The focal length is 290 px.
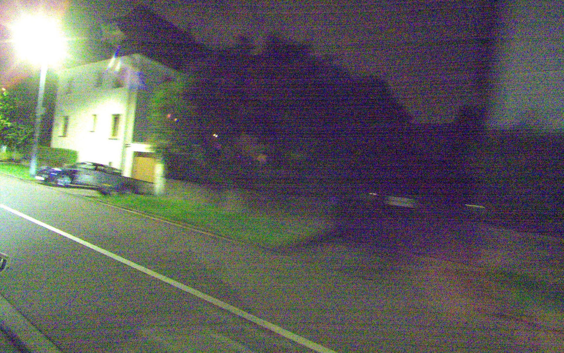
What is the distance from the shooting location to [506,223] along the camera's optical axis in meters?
6.07

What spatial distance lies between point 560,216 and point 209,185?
919 centimetres

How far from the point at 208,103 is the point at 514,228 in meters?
8.86

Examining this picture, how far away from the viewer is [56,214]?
6.92 metres

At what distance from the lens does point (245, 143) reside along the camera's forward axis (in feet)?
30.4

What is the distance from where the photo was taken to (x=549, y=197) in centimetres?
547

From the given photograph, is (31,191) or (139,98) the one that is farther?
(139,98)

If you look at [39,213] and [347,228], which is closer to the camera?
[39,213]

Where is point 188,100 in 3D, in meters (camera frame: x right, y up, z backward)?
(-3.25, 2.77, -9.96)

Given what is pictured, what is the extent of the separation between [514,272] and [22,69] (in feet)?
147

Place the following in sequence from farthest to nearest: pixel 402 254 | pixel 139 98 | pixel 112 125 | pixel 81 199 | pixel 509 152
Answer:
1. pixel 112 125
2. pixel 139 98
3. pixel 81 199
4. pixel 402 254
5. pixel 509 152

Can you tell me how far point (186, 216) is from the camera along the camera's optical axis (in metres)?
7.69

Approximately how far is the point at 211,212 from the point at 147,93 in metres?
11.6

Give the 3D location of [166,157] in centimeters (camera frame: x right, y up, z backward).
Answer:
(-442, 98, -1103)

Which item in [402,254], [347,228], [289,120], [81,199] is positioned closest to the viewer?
[402,254]

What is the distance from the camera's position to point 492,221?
19.7 ft

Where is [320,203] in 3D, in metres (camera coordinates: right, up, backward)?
(1.04, -0.52, -8.01)

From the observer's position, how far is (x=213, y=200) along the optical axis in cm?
1010

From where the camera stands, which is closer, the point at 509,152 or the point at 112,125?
the point at 509,152

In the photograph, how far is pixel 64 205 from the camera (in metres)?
8.11

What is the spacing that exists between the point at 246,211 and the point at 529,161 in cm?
706

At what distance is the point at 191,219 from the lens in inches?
291

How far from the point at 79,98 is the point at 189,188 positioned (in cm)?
1489
